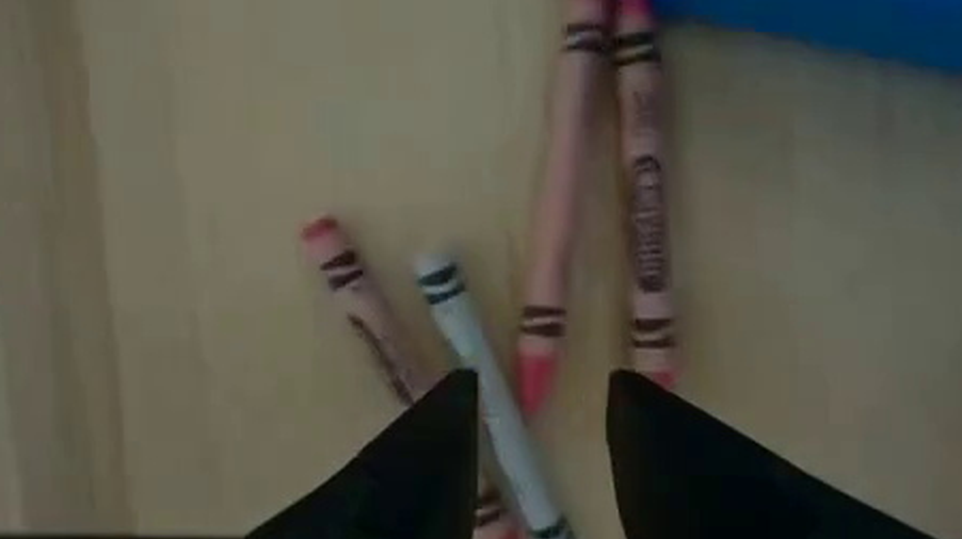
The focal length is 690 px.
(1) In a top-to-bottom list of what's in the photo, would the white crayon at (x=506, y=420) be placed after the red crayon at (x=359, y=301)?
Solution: yes
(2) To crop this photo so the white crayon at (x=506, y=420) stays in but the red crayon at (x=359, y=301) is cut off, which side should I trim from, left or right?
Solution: left
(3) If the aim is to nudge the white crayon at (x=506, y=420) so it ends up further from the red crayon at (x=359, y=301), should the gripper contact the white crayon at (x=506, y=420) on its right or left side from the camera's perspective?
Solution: left
